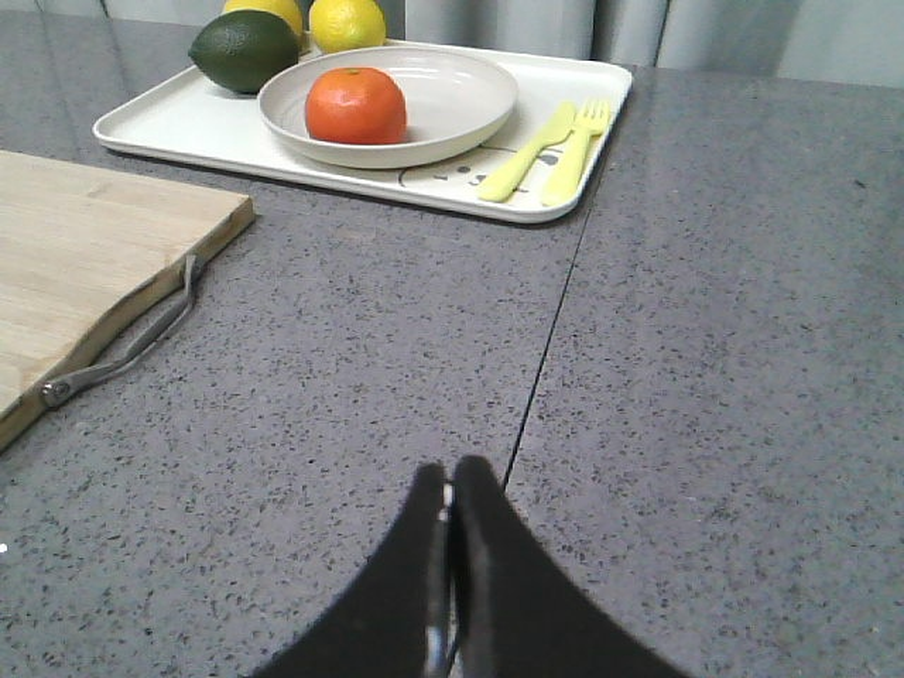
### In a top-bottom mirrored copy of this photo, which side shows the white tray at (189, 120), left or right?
Left

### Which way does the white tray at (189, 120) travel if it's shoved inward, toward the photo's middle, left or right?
Right

